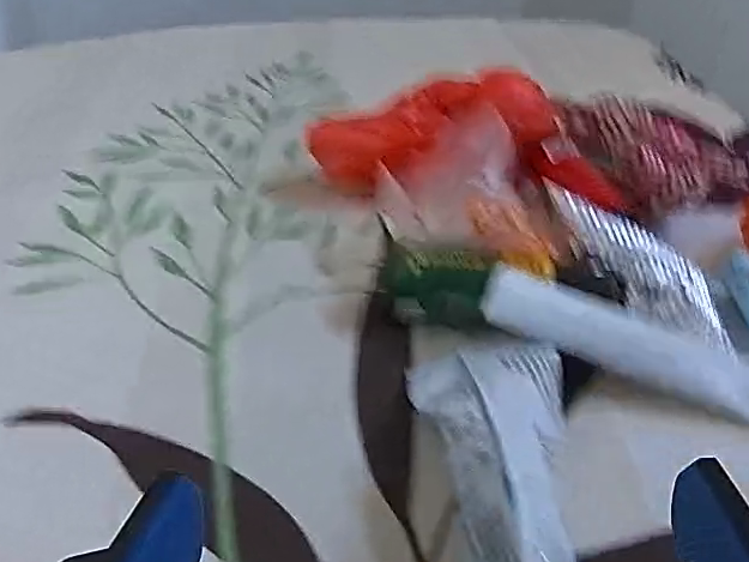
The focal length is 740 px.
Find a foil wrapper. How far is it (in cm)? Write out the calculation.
Location: (668, 288)
Endpoints: (552, 208), (725, 331)
Size in pixels = sqrt((725 - 552)^2 + (331 - 208)^2) = 212 px
Real size ≈ 6.8 cm
Distance from the camera = focal length * real size / size in pixels = 740 * 6.8 / 212 = 23.7 cm
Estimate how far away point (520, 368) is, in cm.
18.9
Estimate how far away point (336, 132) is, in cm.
27.4
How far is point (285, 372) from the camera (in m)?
0.213
